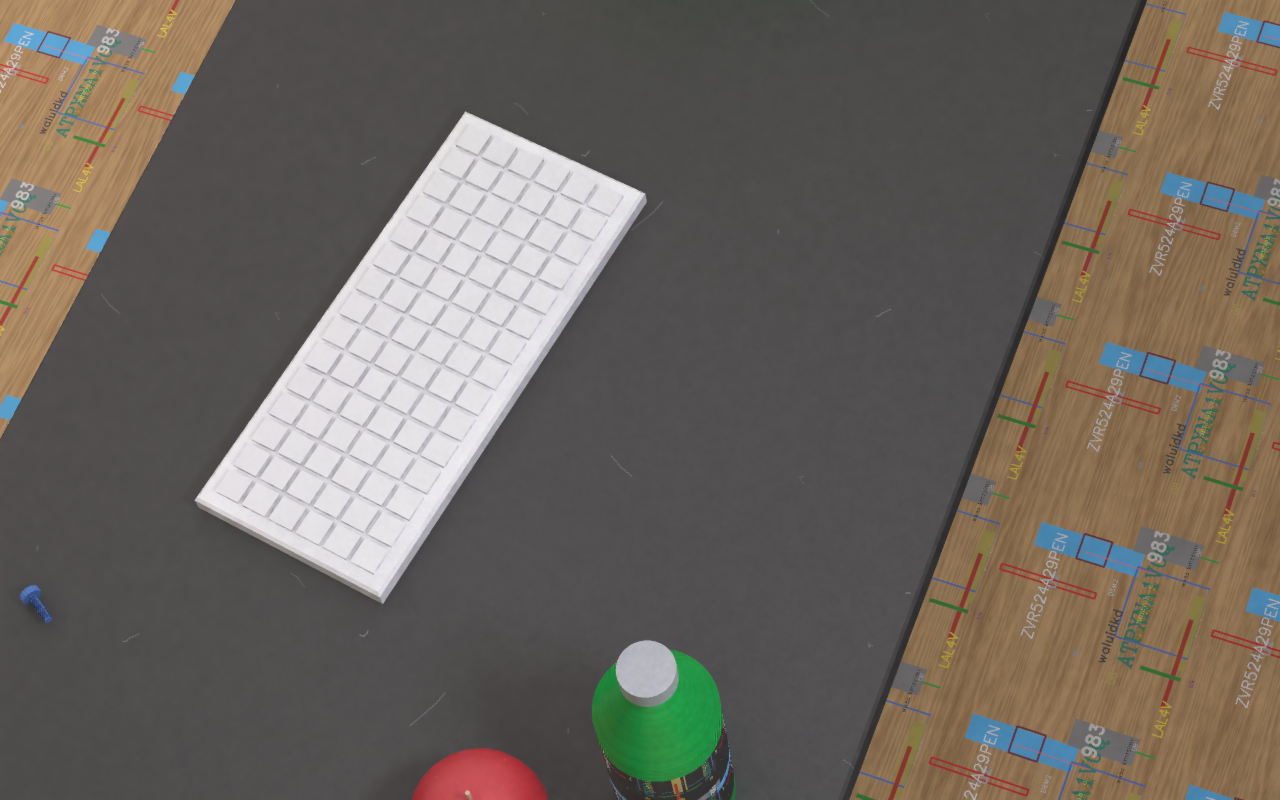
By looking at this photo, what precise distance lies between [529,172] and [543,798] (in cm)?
41.2

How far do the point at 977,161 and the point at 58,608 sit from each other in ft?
2.00

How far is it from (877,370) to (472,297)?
0.24 m

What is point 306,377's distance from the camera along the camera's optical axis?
5.389 ft

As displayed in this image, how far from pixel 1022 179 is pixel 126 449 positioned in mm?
562

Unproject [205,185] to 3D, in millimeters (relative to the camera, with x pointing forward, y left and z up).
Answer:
(1731, 271, 134)

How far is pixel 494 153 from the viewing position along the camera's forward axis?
5.582ft

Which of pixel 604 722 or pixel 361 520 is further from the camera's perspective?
pixel 361 520

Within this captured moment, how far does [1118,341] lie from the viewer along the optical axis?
239.8 centimetres

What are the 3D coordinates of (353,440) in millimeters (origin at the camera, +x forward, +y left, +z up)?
(1622, 168, -24)

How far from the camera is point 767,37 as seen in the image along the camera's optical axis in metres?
1.74

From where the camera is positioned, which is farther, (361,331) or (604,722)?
(361,331)

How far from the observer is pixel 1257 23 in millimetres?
2532

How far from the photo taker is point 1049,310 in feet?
7.93

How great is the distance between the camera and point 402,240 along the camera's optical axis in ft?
5.51

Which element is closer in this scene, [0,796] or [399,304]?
[0,796]

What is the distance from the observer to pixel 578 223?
5.489 ft
